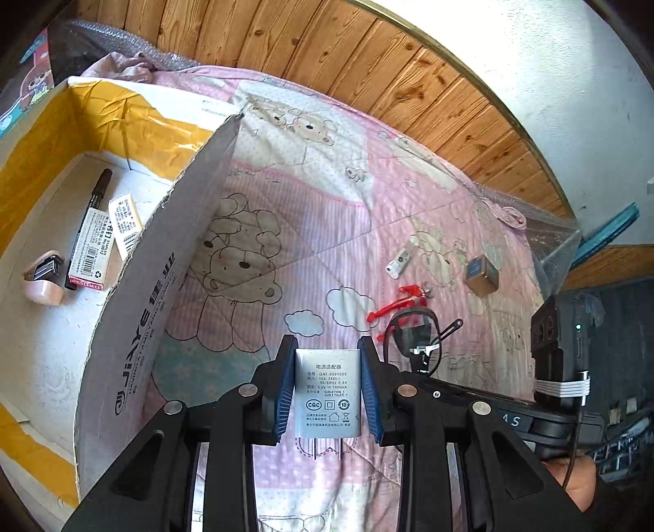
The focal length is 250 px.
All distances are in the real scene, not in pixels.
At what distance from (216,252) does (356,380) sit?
18.2cm

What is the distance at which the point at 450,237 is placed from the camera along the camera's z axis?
16.27 inches

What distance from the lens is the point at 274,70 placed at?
0.333 meters

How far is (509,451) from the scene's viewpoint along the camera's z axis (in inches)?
1.79

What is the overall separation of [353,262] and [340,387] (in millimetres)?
199

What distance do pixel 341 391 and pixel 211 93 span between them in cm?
43.6

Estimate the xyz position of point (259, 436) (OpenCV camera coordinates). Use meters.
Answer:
(-0.021, 0.049, 0.064)

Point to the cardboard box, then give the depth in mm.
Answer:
(192, 197), 133 mm

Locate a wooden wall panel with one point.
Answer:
(368, 53)

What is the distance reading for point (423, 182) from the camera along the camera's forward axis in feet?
1.441

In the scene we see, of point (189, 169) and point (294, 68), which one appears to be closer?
point (189, 169)

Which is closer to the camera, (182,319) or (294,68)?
(182,319)

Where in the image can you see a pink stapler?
(43, 276)

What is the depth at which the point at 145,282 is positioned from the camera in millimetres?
104

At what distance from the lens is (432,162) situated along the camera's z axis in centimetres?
48.5

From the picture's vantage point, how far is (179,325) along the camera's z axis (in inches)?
7.34

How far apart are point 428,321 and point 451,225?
30.6 cm

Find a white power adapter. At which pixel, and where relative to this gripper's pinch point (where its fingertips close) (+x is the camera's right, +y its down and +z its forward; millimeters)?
[328, 403], offset (1, 21, -30)

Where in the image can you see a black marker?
[102,185]

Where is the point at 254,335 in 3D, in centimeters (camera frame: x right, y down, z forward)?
(-6.5, 5.2, 21.4)

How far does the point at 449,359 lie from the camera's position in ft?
1.009

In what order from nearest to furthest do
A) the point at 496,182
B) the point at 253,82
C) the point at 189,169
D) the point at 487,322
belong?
the point at 189,169, the point at 253,82, the point at 487,322, the point at 496,182
